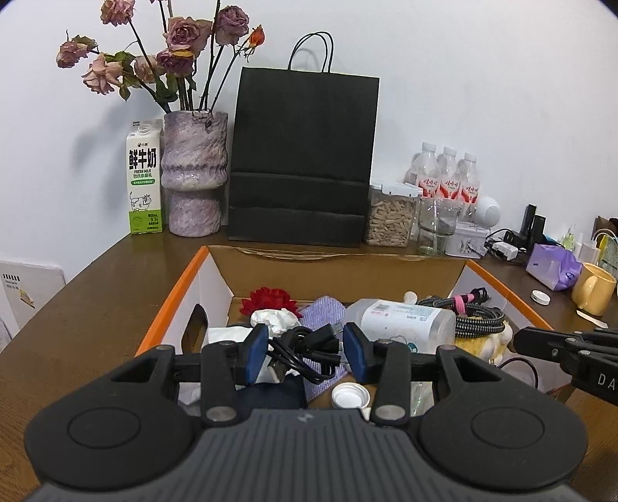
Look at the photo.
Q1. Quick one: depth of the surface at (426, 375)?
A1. 95 mm

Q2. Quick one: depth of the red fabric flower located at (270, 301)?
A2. 289 mm

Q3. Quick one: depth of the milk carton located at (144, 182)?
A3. 500 mm

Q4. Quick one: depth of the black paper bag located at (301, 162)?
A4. 503 mm

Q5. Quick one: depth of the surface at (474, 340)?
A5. 205 mm

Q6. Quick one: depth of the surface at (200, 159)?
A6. 474 mm

